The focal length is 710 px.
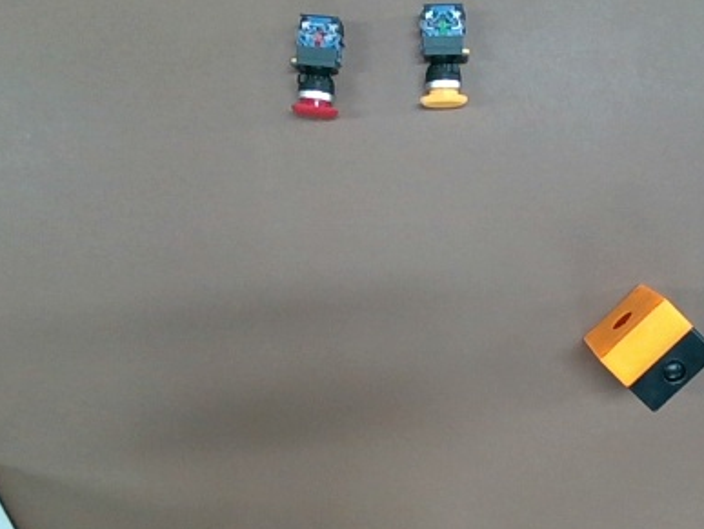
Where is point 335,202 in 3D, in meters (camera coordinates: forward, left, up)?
(0.630, 0.013, 0.054)

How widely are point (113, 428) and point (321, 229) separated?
0.278 meters

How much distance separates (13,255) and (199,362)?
0.631 feet

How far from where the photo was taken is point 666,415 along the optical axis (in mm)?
616

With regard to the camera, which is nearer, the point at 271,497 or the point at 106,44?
the point at 106,44

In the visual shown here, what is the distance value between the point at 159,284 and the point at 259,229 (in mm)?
107

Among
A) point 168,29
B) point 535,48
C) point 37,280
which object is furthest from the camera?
point 37,280

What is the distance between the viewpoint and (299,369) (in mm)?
657

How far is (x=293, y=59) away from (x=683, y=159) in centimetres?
34.4

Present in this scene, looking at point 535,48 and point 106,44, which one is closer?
point 535,48

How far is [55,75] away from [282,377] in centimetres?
32.8

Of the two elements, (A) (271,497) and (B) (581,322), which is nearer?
(B) (581,322)

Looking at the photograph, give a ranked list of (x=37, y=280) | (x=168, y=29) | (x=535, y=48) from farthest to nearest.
(x=37, y=280), (x=168, y=29), (x=535, y=48)

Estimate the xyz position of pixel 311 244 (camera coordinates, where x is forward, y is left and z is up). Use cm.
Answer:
(63.8, 3.4, 1.7)

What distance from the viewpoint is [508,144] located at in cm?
60.3

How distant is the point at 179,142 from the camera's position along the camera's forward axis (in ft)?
2.102

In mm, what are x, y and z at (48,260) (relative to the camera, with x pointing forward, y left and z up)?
(672, 274, 2)

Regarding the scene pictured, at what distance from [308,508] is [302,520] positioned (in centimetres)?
1.5

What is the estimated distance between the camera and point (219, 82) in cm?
62.8

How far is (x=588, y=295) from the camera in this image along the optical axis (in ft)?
2.006

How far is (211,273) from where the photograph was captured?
65.4 centimetres

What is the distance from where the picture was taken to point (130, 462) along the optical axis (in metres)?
0.692

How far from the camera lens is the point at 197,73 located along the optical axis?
629 mm
